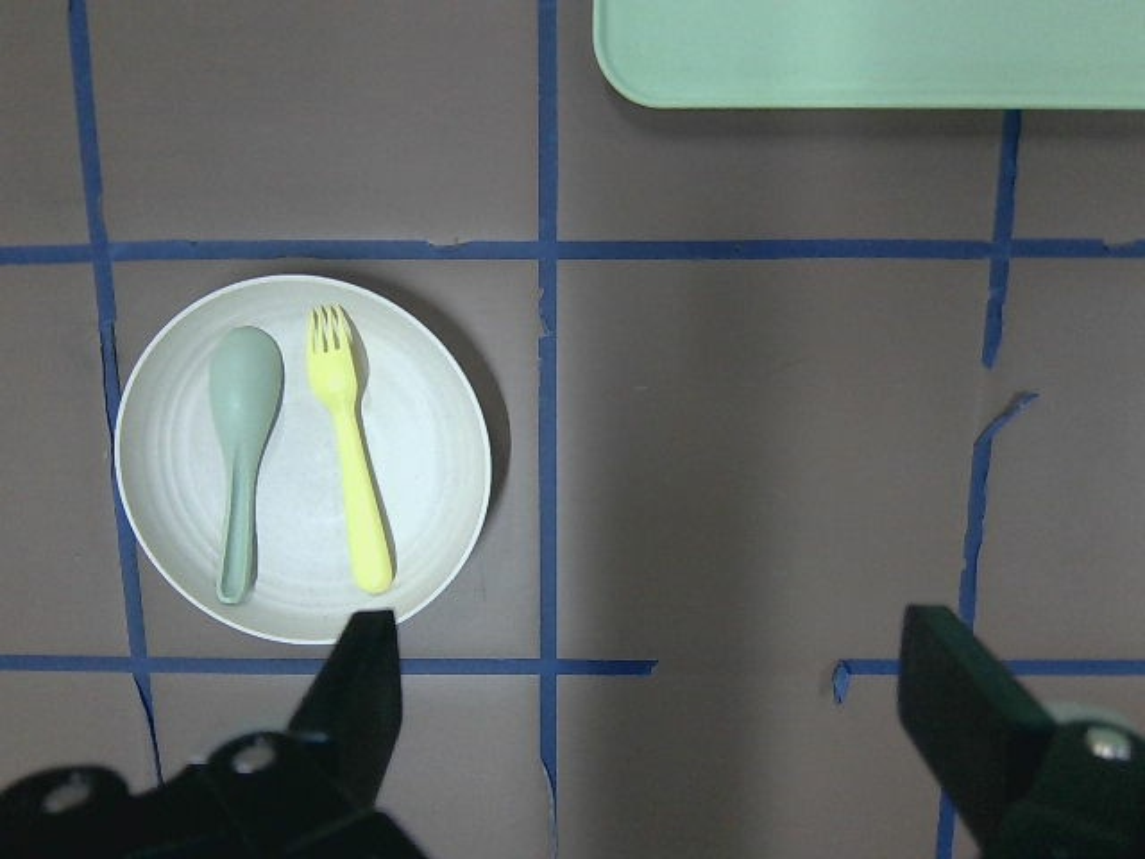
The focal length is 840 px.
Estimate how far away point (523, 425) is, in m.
0.46
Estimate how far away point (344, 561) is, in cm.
47.2
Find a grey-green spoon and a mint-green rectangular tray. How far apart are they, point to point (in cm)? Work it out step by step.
Grey-green spoon: pixel (247, 358), depth ≈ 44.2 cm
Mint-green rectangular tray: pixel (666, 52), depth ≈ 41.7 cm
Difference across the image ≈ 26.5 cm
Depth difference = 44.2 - 41.7 = 2.5 cm
Straight-line distance = √(difference across the image² + depth difference²) = √(26.5² + 2.5²) = 26.6 cm
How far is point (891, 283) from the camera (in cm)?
43.9
